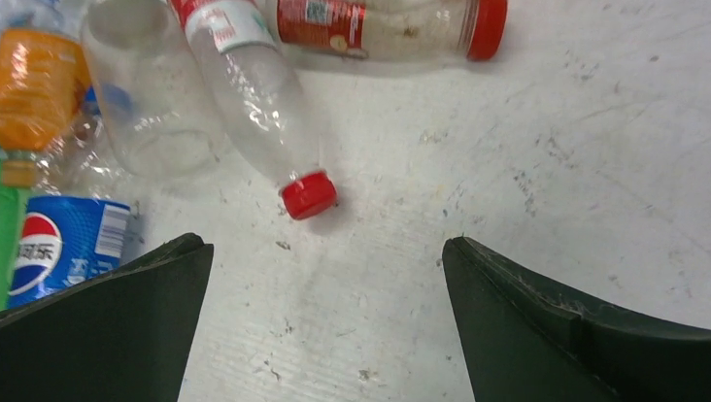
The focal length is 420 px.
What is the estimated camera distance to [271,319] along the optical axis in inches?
10.80

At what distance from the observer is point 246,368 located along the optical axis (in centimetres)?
27.0

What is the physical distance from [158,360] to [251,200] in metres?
0.195

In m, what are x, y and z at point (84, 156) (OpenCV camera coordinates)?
(-0.197, -0.032, 0.293)

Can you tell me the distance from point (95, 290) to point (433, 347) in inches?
8.18

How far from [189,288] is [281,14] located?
19.4 cm

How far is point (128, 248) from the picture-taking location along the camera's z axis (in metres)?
0.302

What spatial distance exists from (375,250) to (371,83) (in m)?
0.117

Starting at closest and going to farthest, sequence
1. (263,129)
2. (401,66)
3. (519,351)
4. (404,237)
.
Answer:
(519,351) → (263,129) → (404,237) → (401,66)

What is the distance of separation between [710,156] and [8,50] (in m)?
0.465

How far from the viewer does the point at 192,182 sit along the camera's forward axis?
0.304 m

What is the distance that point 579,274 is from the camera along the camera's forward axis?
0.251 metres

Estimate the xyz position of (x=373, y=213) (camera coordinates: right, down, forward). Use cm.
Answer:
(1.1, 0.8, 27.8)

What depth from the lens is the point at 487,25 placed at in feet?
0.831

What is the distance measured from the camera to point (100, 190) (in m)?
0.293

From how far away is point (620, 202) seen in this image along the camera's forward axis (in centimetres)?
25.5

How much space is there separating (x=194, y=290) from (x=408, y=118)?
197 mm

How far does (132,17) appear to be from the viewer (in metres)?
0.297

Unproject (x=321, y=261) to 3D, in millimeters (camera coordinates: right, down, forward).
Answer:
(-23, 40, 277)

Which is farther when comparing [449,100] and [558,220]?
[449,100]

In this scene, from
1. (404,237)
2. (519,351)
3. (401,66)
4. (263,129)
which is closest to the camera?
(519,351)

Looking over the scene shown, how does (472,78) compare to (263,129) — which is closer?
(263,129)
